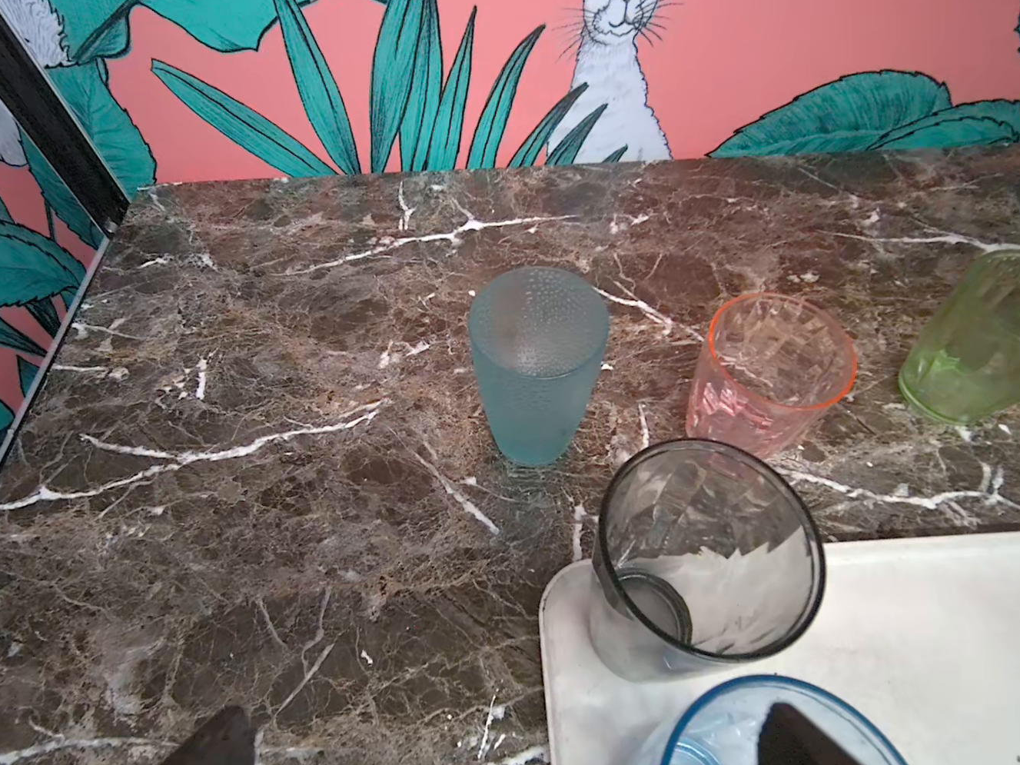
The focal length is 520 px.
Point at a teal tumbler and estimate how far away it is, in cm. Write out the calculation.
Location: (538, 315)
Endpoints: (538, 267), (538, 465)
Span in pixels = 465 − 267 = 198 px
True span ≈ 12.3 cm
Depth = focal length × true span ÷ span in pixels = 520 × 12.3 ÷ 198 = 32.3 cm
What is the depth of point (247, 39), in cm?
45.9
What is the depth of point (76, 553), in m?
0.353
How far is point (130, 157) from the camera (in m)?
0.539
